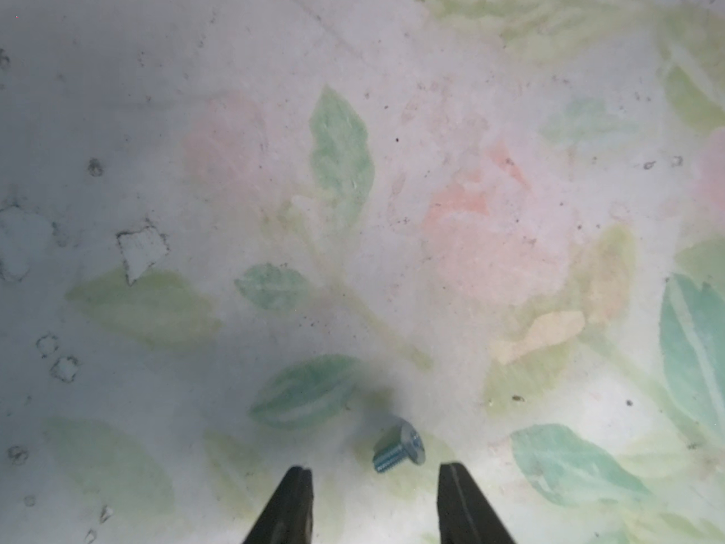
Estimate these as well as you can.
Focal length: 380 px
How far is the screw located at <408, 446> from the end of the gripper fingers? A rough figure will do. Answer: 0.03 metres from the fingertips.
